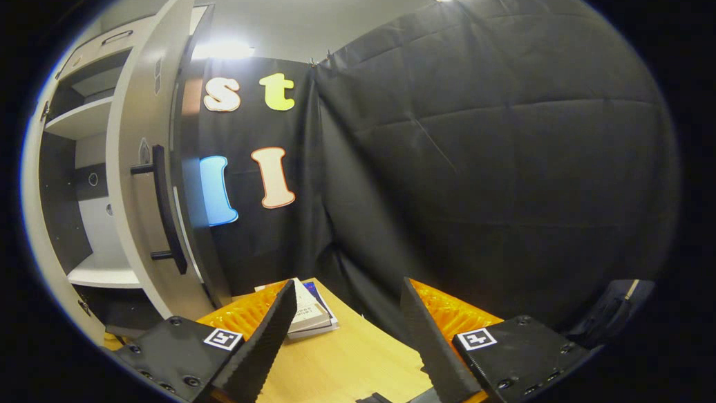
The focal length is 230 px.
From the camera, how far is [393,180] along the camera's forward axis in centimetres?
83.9

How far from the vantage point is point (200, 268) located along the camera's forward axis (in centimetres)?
34.3

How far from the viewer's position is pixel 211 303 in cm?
36.5

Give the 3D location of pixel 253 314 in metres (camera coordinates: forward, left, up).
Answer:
(0.093, 0.055, -0.070)

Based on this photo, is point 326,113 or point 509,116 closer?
point 509,116

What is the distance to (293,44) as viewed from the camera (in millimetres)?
1261

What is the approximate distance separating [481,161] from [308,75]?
44.69 inches

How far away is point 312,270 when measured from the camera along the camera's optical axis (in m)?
1.101

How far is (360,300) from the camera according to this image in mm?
1076

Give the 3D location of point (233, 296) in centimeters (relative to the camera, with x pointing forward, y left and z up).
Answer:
(75.5, 52.5, -47.5)

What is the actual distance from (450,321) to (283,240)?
100.6 centimetres

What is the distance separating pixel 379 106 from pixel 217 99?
29.11 inches

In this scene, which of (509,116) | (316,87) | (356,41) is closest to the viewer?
(509,116)

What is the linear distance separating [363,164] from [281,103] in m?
0.597

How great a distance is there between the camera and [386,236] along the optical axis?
0.917 meters

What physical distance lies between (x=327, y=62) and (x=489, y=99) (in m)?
0.951

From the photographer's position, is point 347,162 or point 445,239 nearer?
point 445,239

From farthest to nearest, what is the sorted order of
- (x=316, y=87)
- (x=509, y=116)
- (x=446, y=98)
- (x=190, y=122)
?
1. (x=316, y=87)
2. (x=446, y=98)
3. (x=509, y=116)
4. (x=190, y=122)

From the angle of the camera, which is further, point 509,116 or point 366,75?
point 366,75

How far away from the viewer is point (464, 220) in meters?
0.646

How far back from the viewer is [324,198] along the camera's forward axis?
3.657 ft

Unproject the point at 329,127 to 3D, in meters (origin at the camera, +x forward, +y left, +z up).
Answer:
(1.065, 0.147, 0.431)

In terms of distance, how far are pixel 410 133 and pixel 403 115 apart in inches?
3.46
